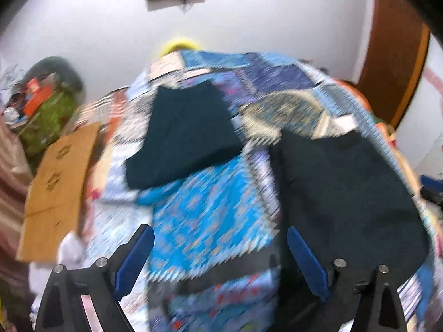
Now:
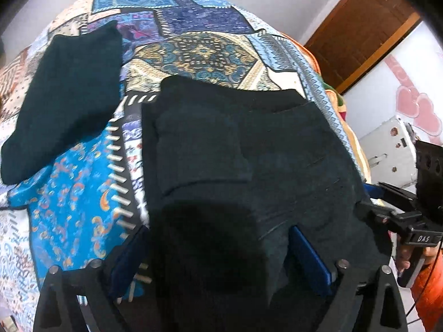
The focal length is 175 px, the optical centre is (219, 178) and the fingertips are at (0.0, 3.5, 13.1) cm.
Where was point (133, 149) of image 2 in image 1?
[261, 173]
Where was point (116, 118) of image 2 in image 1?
[244, 153]
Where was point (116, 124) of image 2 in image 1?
[245, 157]
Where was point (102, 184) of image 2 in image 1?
[241, 195]
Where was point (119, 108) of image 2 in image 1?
[246, 147]
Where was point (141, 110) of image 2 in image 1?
[267, 150]
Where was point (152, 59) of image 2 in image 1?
[257, 115]
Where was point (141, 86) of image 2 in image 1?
[258, 134]
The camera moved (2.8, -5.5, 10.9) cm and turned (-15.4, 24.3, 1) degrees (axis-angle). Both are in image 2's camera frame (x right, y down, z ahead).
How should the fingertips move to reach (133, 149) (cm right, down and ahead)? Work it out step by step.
In image 1: (261, 173)
Lens distortion: too large to triangulate
Depth by eye ≈ 13.5 cm
Right of the camera ≈ -7.3 cm
Down from the camera ≈ -2.5 cm
Offset = (right, down, depth) − fingertips = (-7.3, -2.5, 13.5) − (0.0, 3.5, 13.1) = (-7.3, -6.0, 0.4) cm
Would the fingertips close on that exact spot? no
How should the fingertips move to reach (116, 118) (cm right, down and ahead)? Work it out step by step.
In image 1: (244, 153)
Lens distortion: too large to triangulate
Depth by eye ≈ 13.9 cm
Right of the camera ≈ -9.8 cm
Down from the camera ≈ -5.8 cm
Offset = (right, down, depth) − fingertips = (-9.8, -5.8, 13.9) − (0.0, 3.5, 13.1) = (-9.8, -9.3, 0.8) cm
Would the fingertips close on that exact spot? no
